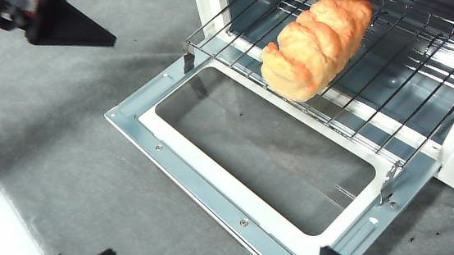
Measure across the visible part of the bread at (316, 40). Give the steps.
Physical size ≈ 5.5 cm
Edge pixels: (296, 20), (343, 67)
Apparent size = √((343 - 296)² + (67 - 20)²) = 66 px
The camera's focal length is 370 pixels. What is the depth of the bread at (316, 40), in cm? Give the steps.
Distance from the camera = focal length × physical size / apparent size = 370 × 5.5 / 66 = 30.8 cm
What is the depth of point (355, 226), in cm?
31.1
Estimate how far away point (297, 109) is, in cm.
40.4
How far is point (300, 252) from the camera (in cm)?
30.5
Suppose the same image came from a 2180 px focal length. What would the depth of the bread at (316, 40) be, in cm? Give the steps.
Distance from the camera = focal length × physical size / apparent size = 2180 × 5.5 / 66 = 181.7 cm
